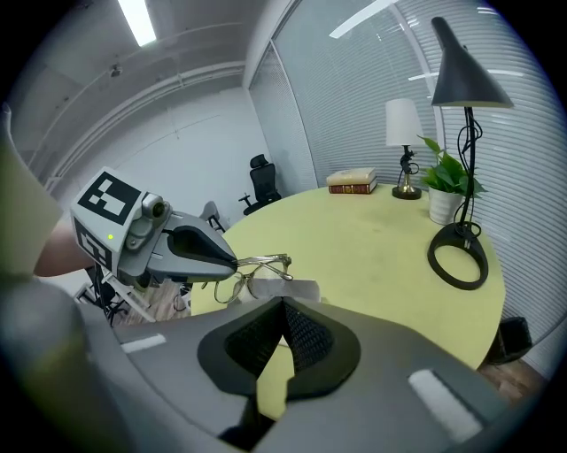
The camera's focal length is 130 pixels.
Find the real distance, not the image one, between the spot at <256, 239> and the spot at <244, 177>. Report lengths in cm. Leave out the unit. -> 211.3
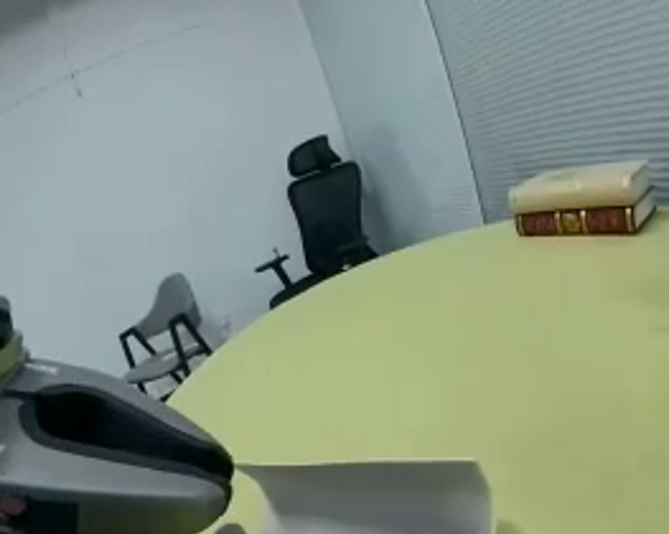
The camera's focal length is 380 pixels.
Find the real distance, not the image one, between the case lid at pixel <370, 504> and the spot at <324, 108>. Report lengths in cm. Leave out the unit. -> 253.8
